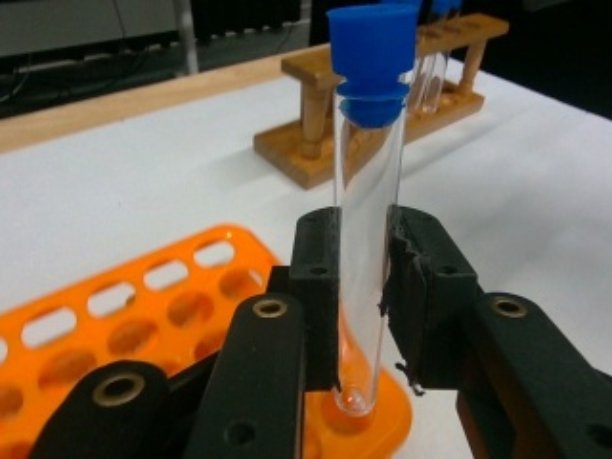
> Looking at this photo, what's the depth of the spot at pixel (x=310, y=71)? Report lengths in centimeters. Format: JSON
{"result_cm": 25.5}
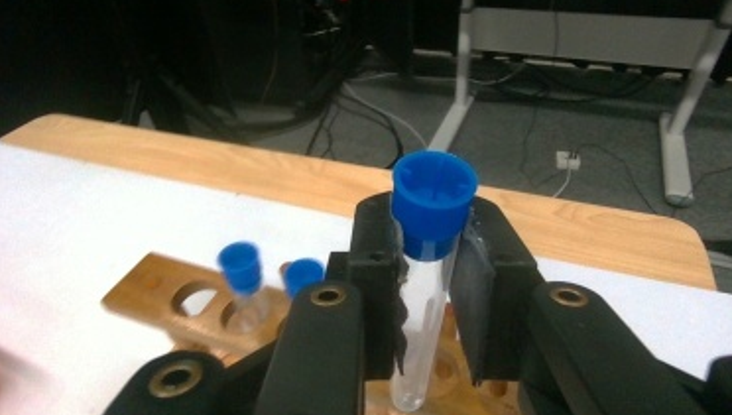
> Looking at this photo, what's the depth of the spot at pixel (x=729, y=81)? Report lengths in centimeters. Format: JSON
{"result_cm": 172.7}
